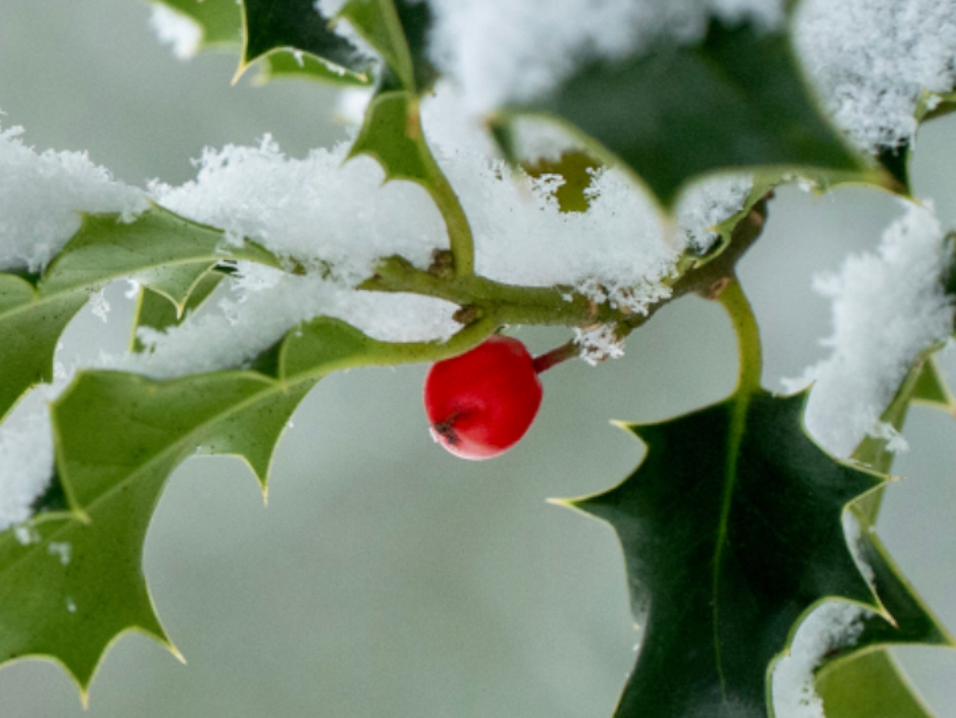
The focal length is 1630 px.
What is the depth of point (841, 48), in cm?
12.0
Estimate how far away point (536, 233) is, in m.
0.12
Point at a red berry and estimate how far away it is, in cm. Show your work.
Location: (482, 398)
Edge pixels: (442, 443), (526, 348)
Apparent span = sqrt((526 - 442)^2 + (443 - 348)^2) = 127 px
Physical span ≈ 1.0 cm
Depth = focal length * physical span / apparent span = 1630 * 1.0 / 127 = 12.8 cm
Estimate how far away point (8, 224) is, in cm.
11.9
